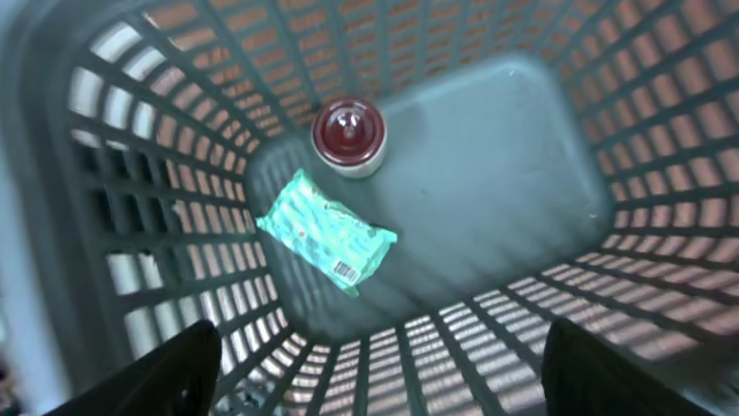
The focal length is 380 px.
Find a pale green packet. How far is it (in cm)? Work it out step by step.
Location: (308, 221)
Edge pixels: (279, 195), (376, 267)
Span in pixels = sqrt((376 - 279)**2 + (267 - 195)**2) = 121 px
Real span ~ 12.3 cm
Distance from the camera = focal length * real span / span in pixels = 380 * 12.3 / 121 = 38.6 cm
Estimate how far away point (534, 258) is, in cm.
39.2
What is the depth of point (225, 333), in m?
0.27
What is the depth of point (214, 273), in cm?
28.7
